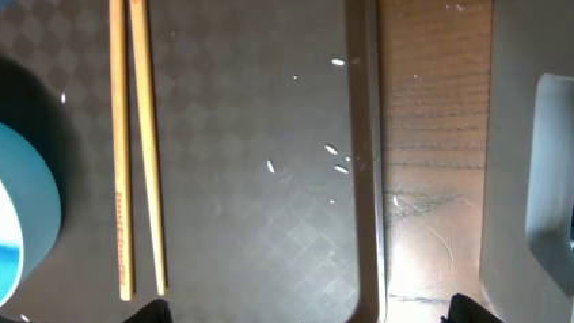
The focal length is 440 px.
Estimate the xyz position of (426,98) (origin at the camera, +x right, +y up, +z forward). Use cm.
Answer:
(6.8, 3.1, 21.3)

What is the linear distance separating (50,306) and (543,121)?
31.1cm

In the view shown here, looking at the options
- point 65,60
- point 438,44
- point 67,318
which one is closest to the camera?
point 438,44

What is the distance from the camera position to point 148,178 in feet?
0.823

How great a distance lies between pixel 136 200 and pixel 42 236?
0.055 meters

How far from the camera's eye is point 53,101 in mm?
255

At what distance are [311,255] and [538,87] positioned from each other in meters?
0.144

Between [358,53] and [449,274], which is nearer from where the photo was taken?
[358,53]

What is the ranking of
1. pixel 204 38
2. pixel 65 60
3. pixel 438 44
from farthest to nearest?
1. pixel 65 60
2. pixel 204 38
3. pixel 438 44

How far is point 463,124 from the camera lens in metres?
0.213

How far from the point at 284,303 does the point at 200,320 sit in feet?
0.190

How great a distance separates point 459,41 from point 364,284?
0.444 feet

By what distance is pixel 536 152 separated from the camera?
6.04 inches

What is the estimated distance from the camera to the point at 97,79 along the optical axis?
0.805 feet

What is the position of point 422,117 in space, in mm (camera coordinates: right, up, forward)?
(67, 22, 216)

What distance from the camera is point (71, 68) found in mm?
247

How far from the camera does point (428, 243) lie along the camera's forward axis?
0.233 meters

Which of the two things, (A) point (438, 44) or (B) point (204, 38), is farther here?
(B) point (204, 38)

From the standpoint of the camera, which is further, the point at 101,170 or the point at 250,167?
the point at 101,170

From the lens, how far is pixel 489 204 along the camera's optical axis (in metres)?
0.212

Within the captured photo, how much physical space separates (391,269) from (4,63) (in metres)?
0.248

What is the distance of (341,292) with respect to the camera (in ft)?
0.812

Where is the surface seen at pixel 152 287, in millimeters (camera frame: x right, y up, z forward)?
(-83, -78, 273)
